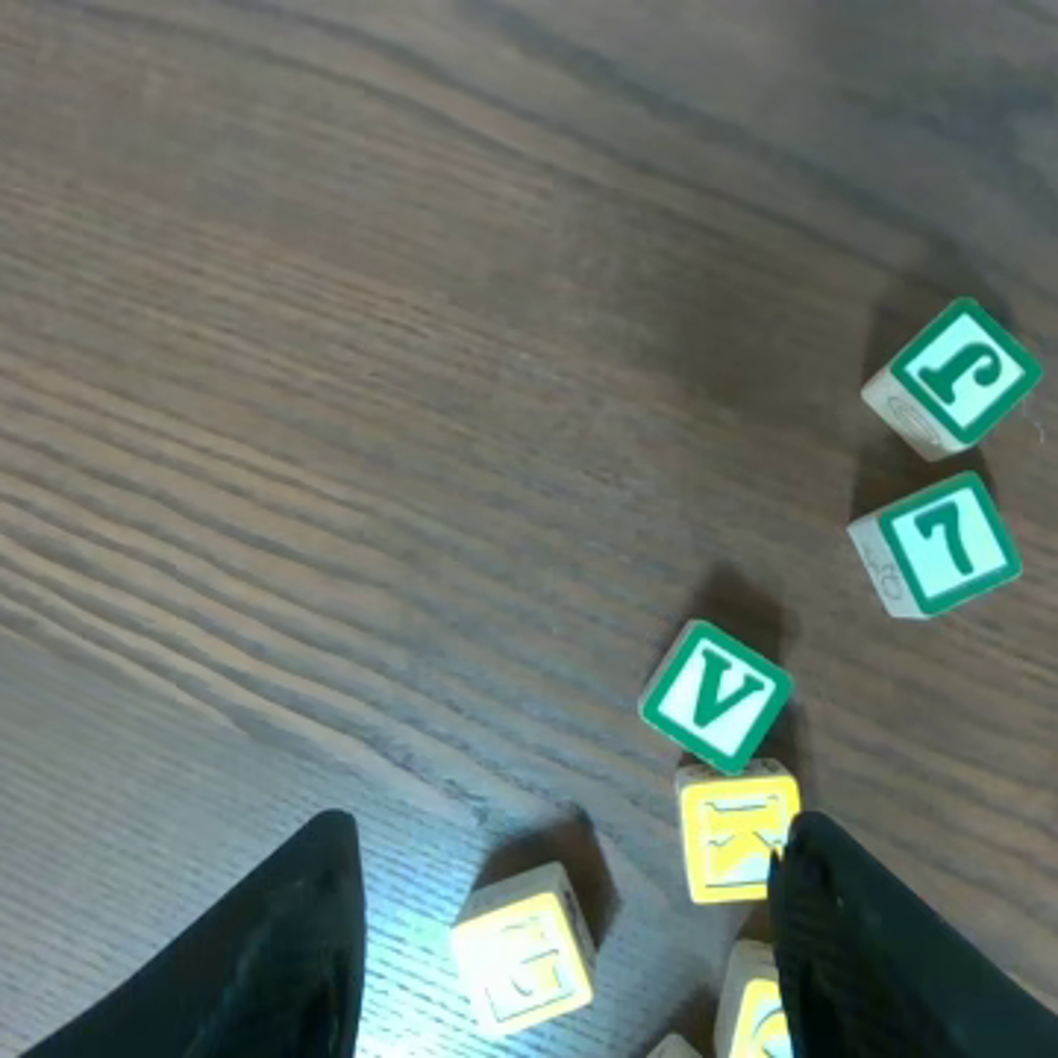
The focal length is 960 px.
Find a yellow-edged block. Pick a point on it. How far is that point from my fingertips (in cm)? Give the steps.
Where the fingertips would meet: pixel (549, 868), depth ~ 9.5 cm
Yellow-edged block: pixel (739, 809), depth ~ 24.5 cm
Forward = object depth - fingertip depth = 24.5 - 9.5 = 15.0 cm
Right of the fingertips ~ 4.7 cm
Down from the fingertips ~ 3.8 cm
Distance = sqrt(forward**2 + right**2 + down**2) = sqrt(15.0**2 + 4.7**2 + 3.8**2) = 16.2 cm
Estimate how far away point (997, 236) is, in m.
0.28
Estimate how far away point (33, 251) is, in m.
0.30
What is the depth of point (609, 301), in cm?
28.9
